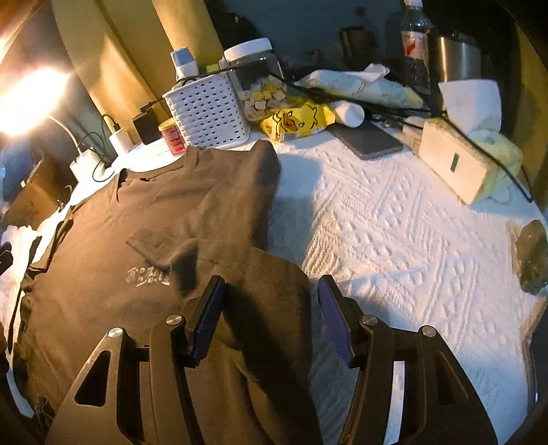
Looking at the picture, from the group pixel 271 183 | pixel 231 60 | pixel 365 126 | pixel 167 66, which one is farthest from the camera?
pixel 167 66

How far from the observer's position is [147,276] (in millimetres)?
166

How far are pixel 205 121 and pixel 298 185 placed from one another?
17.0 cm

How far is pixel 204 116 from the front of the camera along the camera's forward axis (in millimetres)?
256

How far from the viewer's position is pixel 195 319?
77 millimetres

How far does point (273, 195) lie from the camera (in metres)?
0.183

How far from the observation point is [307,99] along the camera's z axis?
0.806 feet

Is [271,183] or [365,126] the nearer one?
[271,183]

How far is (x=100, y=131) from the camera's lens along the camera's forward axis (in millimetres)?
352

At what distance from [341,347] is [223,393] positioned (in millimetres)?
82

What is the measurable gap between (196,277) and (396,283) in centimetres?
14.0

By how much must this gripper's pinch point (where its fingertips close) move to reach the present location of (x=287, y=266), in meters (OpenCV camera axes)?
(0.009, -0.010, 0.001)

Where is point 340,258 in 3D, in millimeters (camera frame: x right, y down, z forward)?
(49, 24, 143)

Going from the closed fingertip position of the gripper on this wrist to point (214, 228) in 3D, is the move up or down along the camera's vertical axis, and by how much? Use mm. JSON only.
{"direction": "up", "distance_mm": 33}

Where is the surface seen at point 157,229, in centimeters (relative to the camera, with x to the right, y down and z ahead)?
(-12.2, 0.6, 20.5)

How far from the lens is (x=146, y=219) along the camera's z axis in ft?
0.729

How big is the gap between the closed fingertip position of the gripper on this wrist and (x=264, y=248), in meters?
0.033

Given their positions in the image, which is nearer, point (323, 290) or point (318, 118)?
point (323, 290)

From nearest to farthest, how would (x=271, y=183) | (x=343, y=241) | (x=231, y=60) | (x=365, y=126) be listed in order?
(x=343, y=241) < (x=271, y=183) < (x=231, y=60) < (x=365, y=126)

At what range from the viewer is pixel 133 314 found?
0.143 m

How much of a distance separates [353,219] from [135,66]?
44.5 centimetres

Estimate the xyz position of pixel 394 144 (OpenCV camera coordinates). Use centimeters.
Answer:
(14.6, -9.4, 20.6)

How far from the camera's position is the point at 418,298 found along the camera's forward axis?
0.350 feet

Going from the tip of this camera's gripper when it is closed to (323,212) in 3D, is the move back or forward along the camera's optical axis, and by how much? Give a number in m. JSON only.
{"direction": "forward", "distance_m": 0.045}

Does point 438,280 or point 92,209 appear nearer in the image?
point 438,280

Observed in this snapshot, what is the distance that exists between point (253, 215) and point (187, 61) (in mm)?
268

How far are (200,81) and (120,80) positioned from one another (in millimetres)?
229
